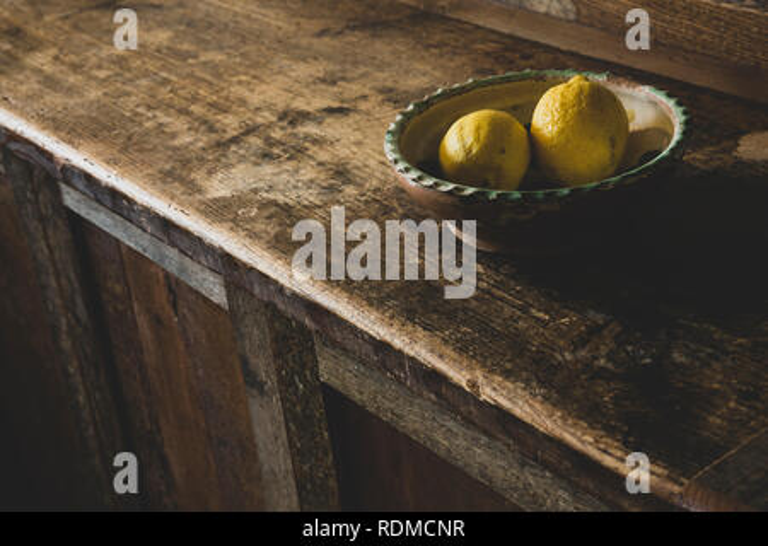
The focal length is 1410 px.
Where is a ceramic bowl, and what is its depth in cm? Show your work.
Position in the image: (535, 193)
Endpoints: (395, 166), (681, 152)
Span in pixels = sqrt((681 - 395)**2 + (166 - 152)**2) = 286 px
Physical span ~ 22.6 cm
Distance = focal length * physical span / span in pixels = 1410 * 22.6 / 286 = 111.4 cm
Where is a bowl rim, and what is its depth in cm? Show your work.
Position in the image: (521, 195)
Endpoints: (384, 147), (685, 130)
Span in pixels = sqrt((685 - 384)**2 + (147 - 130)**2) = 301 px
Physical span ~ 24.0 cm
Distance = focal length * physical span / span in pixels = 1410 * 24.0 / 301 = 112.4 cm
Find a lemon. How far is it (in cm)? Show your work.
Position in the image: (579, 132)
Endpoints: (574, 185), (582, 77)
Span in pixels = sqrt((582 - 574)**2 + (185 - 77)**2) = 108 px
Physical span ~ 8.4 cm
Distance = focal length * physical span / span in pixels = 1410 * 8.4 / 108 = 109.7 cm
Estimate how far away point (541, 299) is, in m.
1.080
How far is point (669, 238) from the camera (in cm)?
111.9
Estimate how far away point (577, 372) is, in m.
1.009
